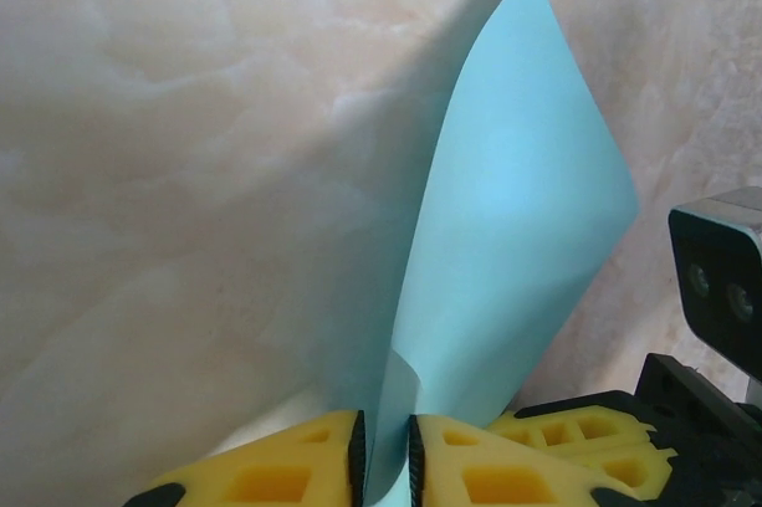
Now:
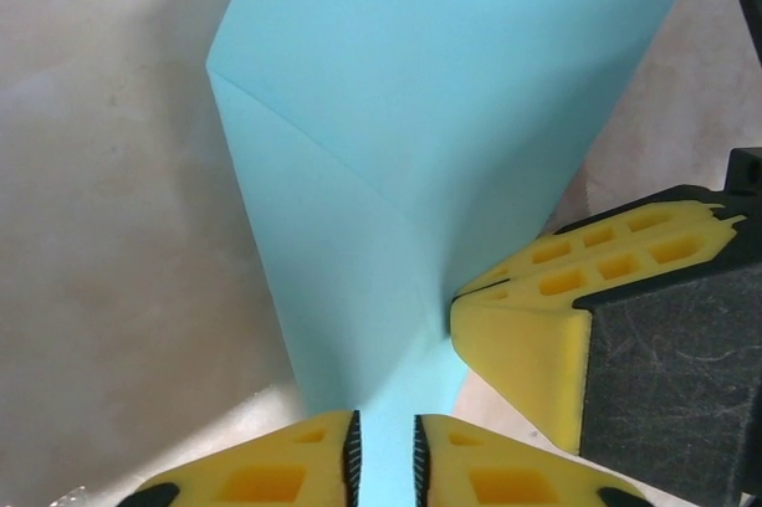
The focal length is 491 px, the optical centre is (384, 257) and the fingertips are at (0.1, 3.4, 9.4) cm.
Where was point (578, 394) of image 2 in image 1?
out of view
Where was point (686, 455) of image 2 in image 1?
out of view
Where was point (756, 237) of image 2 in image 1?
[688, 481]
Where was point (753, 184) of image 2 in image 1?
[667, 395]
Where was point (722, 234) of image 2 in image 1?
[661, 468]
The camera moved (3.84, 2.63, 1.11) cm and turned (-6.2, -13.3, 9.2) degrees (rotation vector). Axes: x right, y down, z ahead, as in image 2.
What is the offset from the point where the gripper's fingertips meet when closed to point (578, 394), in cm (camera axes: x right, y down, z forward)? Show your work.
Match in image 1: out of view, so can't triangulate
Estimated depth ≈ 9.9 cm
Right of the camera = (x - centre x) * depth / focal length = (578 - 384) * 9.9 / 491 = 3.9 cm
Down from the camera = (y - centre y) * depth / focal length = (394 - 257) * 9.9 / 491 = 2.8 cm
From the fingertips = (right, down, depth) - fingertips = (3.9, 2.8, 9.9) - (0.1, 3.4, 9.4) = (3.8, -0.6, 0.5) cm
Is that point where the fingertips would close? maybe
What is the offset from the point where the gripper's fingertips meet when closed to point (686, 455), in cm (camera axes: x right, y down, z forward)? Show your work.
Match in image 1: out of view, so can't triangulate
Estimated depth ≈ 9.8 cm
Right of the camera = (x - centre x) * depth / focal length = (686 - 384) * 9.8 / 491 = 6.0 cm
Down from the camera = (y - centre y) * depth / focal length = (455 - 257) * 9.8 / 491 = 4.0 cm
From the fingertips = (right, down, depth) - fingertips = (6.0, 4.0, 9.8) - (0.1, 3.4, 9.4) = (5.9, 0.6, 0.4) cm
Is that point where the fingertips would close? no
